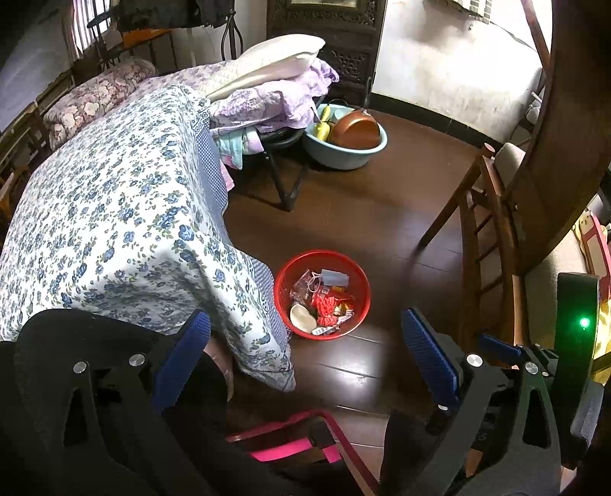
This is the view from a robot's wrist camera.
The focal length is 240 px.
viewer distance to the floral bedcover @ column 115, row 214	18.6 centimetres.
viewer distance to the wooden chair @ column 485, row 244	39.6 centimetres.
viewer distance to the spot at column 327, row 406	50.2 centimetres.
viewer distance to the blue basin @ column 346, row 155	83.4 centimetres.
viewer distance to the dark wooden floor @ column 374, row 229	80.6 centimetres.
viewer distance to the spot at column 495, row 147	113.9 centimetres.
